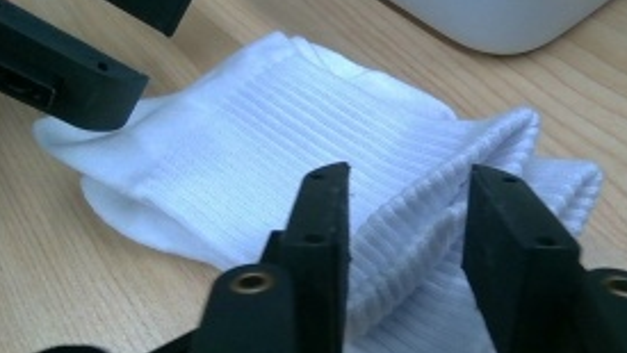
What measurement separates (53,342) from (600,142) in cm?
19.0

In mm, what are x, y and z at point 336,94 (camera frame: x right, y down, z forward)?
(9, -30, 185)

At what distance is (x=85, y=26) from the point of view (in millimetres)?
244

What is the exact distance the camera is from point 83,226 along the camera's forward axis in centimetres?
17.8

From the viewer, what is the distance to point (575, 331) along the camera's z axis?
6.7cm

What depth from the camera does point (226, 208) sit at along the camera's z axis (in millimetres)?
164

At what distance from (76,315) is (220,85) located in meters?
0.092

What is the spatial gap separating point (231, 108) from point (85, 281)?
0.076 meters

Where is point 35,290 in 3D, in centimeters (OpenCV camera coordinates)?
(-8.8, 3.7, 16.7)

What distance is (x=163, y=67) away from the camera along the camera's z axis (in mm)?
221

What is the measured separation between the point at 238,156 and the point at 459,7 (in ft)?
0.322

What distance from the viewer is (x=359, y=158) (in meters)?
0.170

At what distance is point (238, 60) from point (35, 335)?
0.380ft

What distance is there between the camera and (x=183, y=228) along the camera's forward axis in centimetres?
16.1

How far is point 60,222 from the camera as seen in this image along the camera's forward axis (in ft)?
0.594

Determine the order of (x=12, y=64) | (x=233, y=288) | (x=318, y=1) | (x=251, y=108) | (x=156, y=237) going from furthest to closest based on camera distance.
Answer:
(x=318, y=1), (x=251, y=108), (x=156, y=237), (x=12, y=64), (x=233, y=288)

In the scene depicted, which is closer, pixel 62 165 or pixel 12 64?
pixel 12 64

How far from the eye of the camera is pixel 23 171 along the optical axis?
0.197 m

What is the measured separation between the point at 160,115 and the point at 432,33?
114mm

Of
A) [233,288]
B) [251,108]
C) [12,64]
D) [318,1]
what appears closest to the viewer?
[233,288]

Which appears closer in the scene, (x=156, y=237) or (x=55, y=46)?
(x=55, y=46)

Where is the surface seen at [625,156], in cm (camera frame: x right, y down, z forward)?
(10.8, -0.7, 16.1)

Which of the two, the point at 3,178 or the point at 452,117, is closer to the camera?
the point at 452,117
